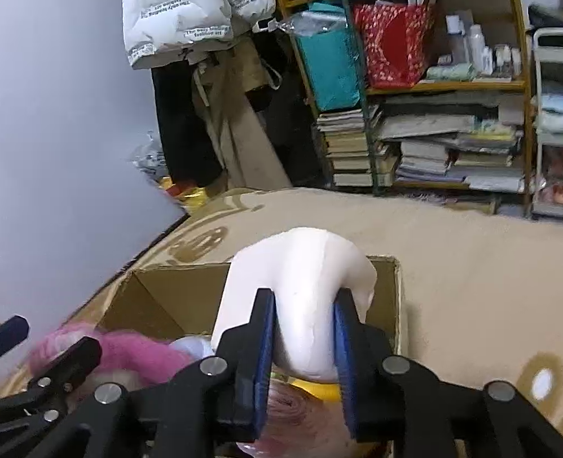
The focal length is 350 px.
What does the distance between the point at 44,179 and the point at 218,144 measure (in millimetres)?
632

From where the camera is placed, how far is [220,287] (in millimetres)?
293

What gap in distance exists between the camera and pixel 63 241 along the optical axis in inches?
41.96

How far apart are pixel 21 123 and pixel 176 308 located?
101.8 centimetres

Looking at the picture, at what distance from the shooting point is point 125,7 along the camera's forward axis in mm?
731

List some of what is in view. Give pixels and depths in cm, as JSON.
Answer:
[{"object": "box", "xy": [167, 293], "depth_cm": 31.7}, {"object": "beige blanket", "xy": [555, 297], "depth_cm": 25.1}, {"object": "pale pink foam block", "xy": [302, 287], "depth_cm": 11.5}]

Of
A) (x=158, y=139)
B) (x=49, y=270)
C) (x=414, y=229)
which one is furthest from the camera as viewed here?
(x=158, y=139)

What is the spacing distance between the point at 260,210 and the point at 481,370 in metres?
0.430

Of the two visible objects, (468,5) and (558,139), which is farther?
(468,5)

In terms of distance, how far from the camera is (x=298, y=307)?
108 mm

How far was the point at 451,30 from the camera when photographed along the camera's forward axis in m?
0.763

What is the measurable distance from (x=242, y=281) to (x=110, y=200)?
3.986 feet

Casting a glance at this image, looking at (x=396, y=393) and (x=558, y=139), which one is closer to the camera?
(x=396, y=393)

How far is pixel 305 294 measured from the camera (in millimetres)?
112

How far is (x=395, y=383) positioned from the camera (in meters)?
0.071

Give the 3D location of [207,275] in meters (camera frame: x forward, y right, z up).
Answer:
(0.285, -0.062, -0.039)

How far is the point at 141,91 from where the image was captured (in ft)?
3.826

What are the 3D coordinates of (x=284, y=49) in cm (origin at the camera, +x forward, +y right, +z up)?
(112.0, 0.3, 63.6)
